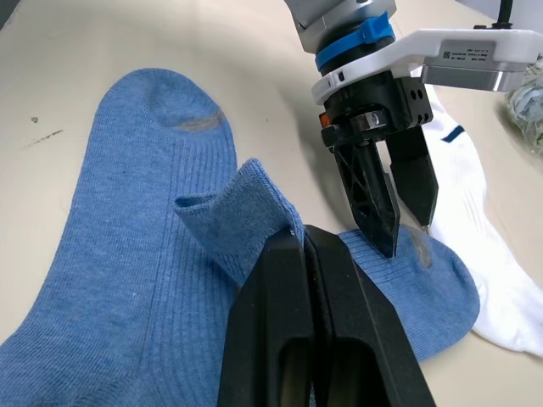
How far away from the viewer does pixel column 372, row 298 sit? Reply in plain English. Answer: 6.6 centimetres from the camera.
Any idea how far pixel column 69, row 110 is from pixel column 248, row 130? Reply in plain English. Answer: That's roughly 10.5 centimetres.
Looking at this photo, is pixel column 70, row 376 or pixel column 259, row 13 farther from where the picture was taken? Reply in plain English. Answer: Pixel column 259, row 13, by depth.
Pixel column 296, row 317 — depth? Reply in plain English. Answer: That's 5.9 centimetres.
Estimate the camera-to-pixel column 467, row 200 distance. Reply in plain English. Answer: That's 26.7 centimetres.
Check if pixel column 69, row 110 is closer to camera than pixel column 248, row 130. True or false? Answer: true
